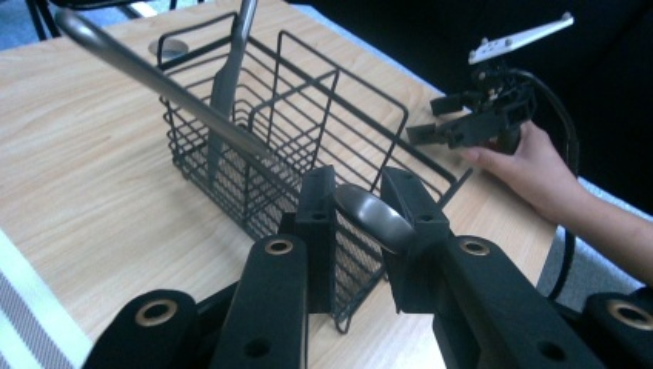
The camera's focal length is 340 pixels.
Out of the spot at (515, 249) and the metal utensil at (371, 216), closest to the camera is the metal utensil at (371, 216).
The distance from the camera to the spot at (513, 156) is 362 millimeters.
Relative to the camera, the spot at (596, 51) sits at a depth of 963 millimeters.
A straight line from the spot at (20, 128) to the spot at (513, 156) would be 499 millimeters long.
Looking at the spot at (20, 128) and the spot at (415, 292), the one further back is the spot at (20, 128).
In the depth comparison of the spot at (83, 312) and the spot at (26, 69), the closer one is the spot at (83, 312).
The real-world distance between the spot at (83, 312) and the metal utensil at (371, 216) is approximately 252 millimeters.
